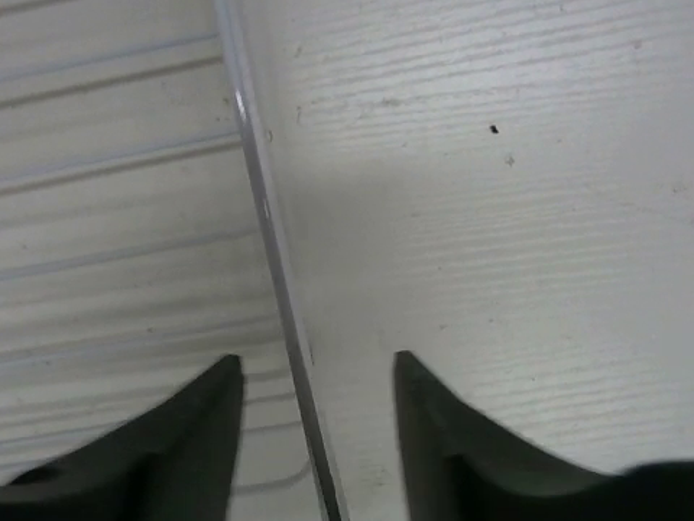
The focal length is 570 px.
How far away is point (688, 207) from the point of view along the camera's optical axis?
20.5cm

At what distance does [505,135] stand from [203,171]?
0.352ft

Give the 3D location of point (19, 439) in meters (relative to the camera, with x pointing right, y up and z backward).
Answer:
(-0.134, -0.073, -0.226)

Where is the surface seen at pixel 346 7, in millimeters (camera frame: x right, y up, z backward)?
(0, 84, -195)

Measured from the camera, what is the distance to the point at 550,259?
20.9cm

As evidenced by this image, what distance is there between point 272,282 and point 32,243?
9.1cm

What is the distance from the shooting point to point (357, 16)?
0.196 m

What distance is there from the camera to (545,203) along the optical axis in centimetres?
20.5

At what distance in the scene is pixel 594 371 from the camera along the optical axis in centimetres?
21.7

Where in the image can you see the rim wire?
(263, 185)

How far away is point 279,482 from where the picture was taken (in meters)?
0.227

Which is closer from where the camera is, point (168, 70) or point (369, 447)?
point (168, 70)

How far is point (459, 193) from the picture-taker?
0.675 feet

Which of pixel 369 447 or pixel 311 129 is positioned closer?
pixel 311 129

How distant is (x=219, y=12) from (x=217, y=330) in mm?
112

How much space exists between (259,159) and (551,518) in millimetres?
177

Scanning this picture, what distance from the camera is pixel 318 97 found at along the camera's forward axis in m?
0.201
